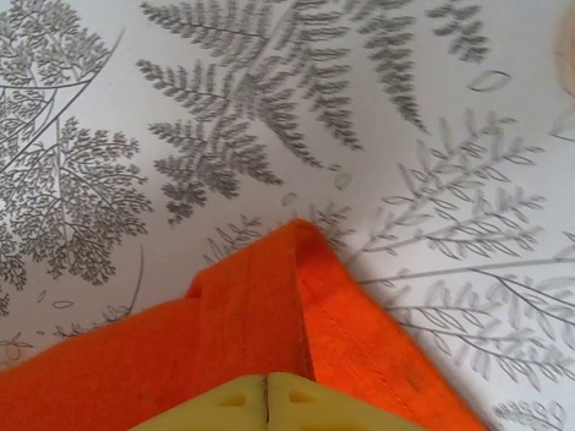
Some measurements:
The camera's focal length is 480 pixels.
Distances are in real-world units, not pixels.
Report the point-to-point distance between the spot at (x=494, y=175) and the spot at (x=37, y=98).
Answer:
15.1 centimeters
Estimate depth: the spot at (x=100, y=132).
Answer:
15.9 centimeters
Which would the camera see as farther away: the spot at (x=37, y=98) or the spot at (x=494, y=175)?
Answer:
The spot at (x=37, y=98)
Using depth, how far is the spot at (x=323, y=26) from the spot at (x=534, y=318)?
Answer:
9.9 centimeters
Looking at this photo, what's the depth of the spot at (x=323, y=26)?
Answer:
13.7 centimeters
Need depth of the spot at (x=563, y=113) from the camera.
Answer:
12.4 centimeters
